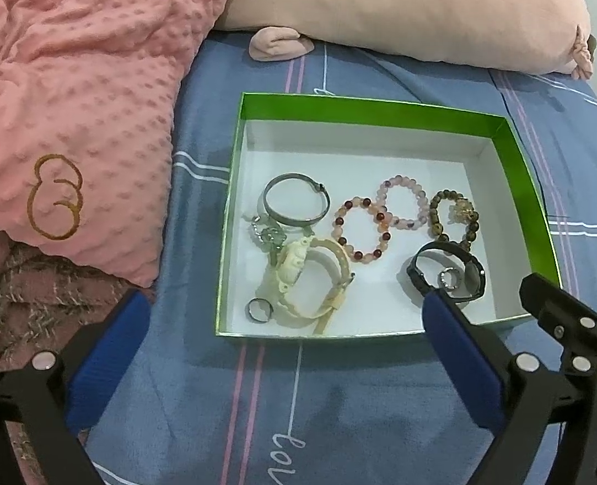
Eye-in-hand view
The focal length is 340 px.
1. Pick the farther one: pixel (86, 300) or pixel (364, 143).
pixel (364, 143)
2. Pick the farther one: pixel (142, 443) or pixel (181, 170).
pixel (181, 170)
3. Pick the farther one: pixel (496, 91) or pixel (430, 427).
pixel (496, 91)
